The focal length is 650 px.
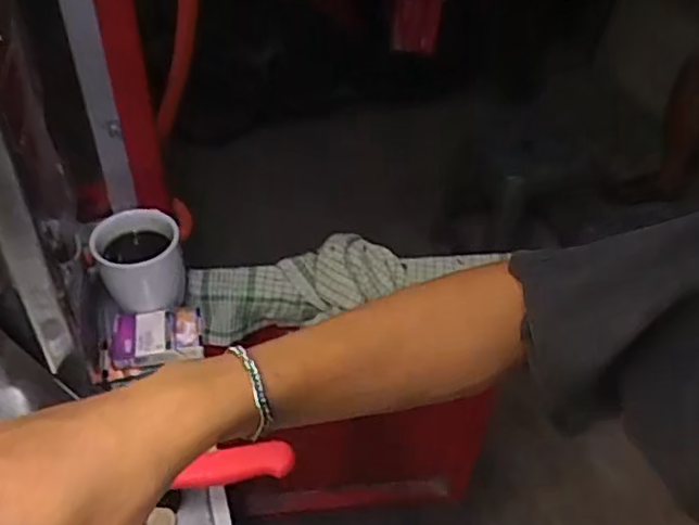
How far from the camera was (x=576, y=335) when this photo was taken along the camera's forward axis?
343 mm

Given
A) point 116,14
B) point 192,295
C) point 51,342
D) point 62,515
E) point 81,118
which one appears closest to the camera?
point 62,515

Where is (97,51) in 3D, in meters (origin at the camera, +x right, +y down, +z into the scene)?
(-0.239, -0.200, 0.616)

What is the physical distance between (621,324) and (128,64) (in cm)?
51.2

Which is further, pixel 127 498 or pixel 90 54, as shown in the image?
pixel 90 54

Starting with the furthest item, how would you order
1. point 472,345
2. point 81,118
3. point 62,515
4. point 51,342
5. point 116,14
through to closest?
point 81,118, point 116,14, point 51,342, point 472,345, point 62,515

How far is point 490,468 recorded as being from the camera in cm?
137.2

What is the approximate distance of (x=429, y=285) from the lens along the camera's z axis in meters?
0.391

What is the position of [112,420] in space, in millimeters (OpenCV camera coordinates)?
(-101, 67, 277)

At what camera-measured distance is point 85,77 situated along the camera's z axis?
2.093 ft

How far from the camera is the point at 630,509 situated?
1.340 meters

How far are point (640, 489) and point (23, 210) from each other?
1.315m

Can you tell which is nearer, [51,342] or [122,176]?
[51,342]

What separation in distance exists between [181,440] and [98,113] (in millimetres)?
483

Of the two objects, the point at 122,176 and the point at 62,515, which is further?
the point at 122,176

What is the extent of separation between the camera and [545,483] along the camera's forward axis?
1.366m

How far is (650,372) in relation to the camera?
0.323m

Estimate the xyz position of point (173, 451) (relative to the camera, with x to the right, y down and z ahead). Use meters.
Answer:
(-0.077, 0.082, 0.282)

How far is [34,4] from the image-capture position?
0.598m

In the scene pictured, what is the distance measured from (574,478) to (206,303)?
0.956 metres

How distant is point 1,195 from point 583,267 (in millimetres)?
363

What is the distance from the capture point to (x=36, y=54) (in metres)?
0.625

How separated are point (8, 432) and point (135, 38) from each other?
0.447 m
